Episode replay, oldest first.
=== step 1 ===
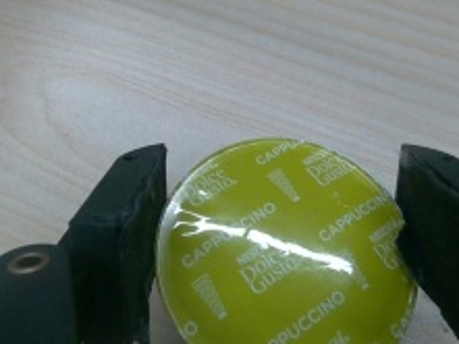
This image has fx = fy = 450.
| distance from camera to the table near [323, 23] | 16.6cm. |
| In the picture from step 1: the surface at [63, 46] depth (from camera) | 15.3cm. |
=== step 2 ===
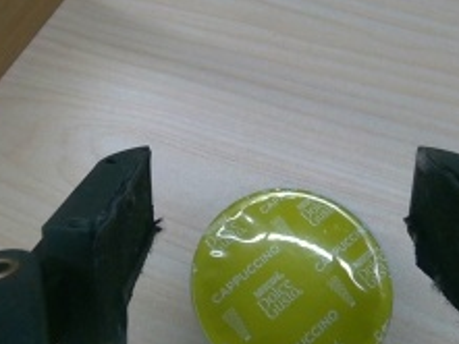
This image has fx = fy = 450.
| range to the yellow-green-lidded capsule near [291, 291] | 11.6cm. |
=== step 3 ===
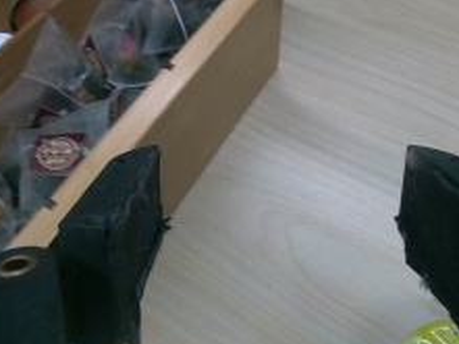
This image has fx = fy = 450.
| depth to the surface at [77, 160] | 17.7cm. |
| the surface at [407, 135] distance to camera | 24.8cm. |
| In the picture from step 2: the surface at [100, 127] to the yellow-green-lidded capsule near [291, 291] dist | 10.8cm. |
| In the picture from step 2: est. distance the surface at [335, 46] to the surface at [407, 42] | 3.5cm. |
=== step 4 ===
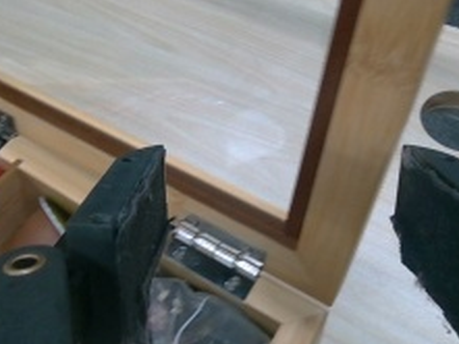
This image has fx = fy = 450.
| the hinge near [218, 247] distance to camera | 17.5cm. |
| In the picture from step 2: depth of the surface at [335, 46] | 20.7cm. |
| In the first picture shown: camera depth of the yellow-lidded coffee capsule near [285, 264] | 7.6cm. |
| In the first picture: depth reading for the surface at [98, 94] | 14.6cm. |
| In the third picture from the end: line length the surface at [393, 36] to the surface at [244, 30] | 7.2cm. |
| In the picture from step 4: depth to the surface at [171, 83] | 32.5cm. |
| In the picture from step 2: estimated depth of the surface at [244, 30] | 21.2cm. |
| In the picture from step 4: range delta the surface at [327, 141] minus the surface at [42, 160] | -8.0cm. |
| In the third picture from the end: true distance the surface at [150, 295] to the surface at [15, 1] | 13.5cm. |
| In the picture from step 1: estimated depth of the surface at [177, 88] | 14.9cm. |
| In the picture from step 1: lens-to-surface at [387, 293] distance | 7.6cm. |
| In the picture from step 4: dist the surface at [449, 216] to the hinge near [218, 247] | 10.8cm. |
